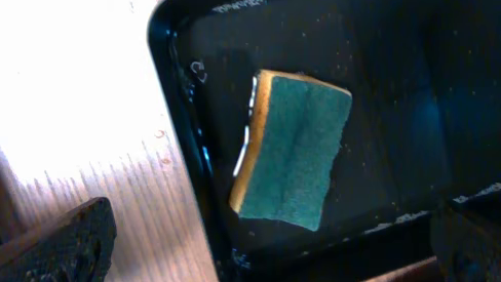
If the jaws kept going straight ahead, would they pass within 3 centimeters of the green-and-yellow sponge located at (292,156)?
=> no
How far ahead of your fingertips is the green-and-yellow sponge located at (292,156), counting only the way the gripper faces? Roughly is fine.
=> It's 9 centimeters.
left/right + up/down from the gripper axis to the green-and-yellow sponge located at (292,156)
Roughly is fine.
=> Go 1 centimeter right and 5 centimeters down.
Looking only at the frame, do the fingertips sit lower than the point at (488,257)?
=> No.
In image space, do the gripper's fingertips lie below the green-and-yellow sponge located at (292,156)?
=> Yes.
